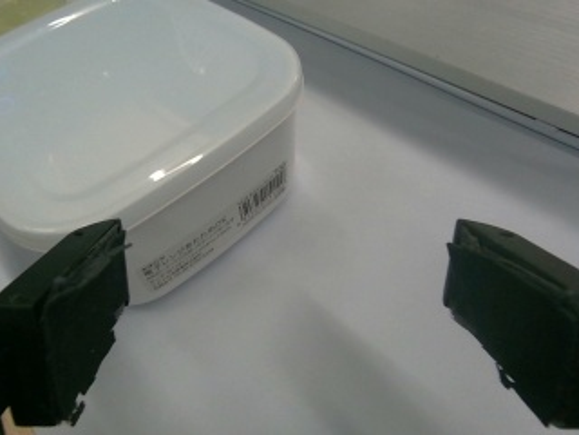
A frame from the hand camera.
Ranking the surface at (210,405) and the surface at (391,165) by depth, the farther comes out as the surface at (391,165).
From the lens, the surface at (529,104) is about 19.5 cm away.
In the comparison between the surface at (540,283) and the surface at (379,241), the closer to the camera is the surface at (540,283).
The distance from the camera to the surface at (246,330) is 15.1 cm.
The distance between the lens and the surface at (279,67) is 13.8 cm.
